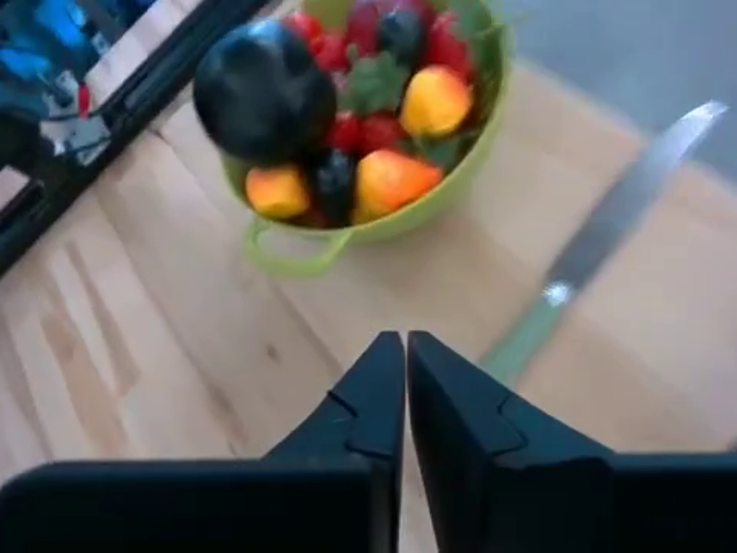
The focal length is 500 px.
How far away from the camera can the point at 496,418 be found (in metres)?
0.069

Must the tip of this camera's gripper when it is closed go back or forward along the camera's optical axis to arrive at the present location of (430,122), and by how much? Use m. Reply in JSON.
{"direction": "forward", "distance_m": 0.101}

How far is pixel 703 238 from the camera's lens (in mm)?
224

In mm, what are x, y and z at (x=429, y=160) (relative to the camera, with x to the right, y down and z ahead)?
(26, -50, 214)

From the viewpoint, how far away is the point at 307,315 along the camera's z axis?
1.501 feet

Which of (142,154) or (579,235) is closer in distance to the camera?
(579,235)

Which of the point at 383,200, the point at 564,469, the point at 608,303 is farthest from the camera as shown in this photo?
the point at 608,303

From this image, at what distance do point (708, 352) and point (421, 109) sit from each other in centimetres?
15.9

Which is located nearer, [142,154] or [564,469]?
[564,469]

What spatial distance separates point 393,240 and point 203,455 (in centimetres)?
29.9

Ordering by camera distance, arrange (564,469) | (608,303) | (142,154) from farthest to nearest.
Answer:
(142,154) > (608,303) > (564,469)

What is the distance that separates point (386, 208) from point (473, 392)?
0.453 feet

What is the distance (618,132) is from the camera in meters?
0.253

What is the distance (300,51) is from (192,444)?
0.386 m

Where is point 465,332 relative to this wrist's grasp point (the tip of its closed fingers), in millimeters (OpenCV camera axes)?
(39, 10, 141)

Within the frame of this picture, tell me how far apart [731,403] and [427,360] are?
17.8 centimetres

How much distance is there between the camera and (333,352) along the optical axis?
0.435m

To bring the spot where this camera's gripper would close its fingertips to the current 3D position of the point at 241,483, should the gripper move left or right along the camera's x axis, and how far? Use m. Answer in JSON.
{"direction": "left", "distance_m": 0.019}

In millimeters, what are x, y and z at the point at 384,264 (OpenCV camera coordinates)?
(9, -7, 278)

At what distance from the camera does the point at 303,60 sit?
0.620 feet

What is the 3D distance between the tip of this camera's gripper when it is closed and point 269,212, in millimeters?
137

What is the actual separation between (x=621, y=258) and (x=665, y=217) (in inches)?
1.11

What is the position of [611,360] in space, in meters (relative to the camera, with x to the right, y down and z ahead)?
(0.109, 0.037, 0.223)

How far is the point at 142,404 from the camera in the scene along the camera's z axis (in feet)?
1.620

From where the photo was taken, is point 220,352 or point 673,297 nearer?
point 673,297

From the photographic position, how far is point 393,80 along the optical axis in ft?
0.720

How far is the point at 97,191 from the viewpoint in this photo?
62.3 cm
